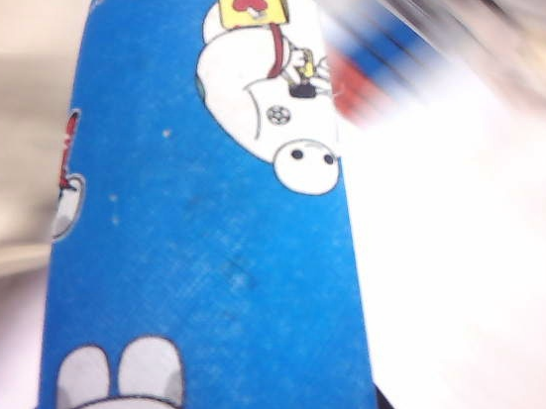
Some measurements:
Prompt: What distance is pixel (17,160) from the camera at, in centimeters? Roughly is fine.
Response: 33 cm or so.

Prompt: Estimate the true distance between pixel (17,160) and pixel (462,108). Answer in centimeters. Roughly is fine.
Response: ~35 cm

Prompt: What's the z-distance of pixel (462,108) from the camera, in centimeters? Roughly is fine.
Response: Depth: 38 cm.

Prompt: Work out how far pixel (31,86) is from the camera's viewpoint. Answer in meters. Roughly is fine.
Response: The camera is 0.34 m from pixel (31,86).

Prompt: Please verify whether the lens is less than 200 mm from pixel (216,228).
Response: Yep

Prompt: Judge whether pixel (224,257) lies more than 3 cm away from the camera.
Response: Yep

